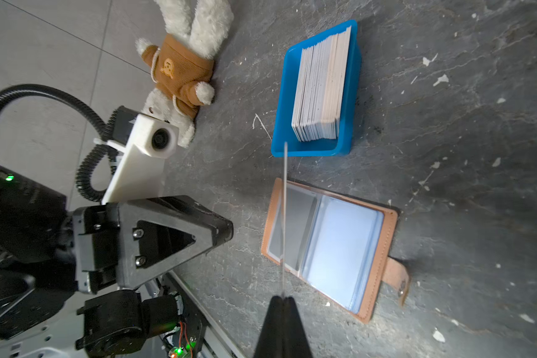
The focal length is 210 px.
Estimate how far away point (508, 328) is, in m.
0.144
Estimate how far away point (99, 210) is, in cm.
17.2
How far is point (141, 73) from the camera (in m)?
0.595
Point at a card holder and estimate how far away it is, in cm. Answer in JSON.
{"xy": [340, 230], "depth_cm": 22.3}
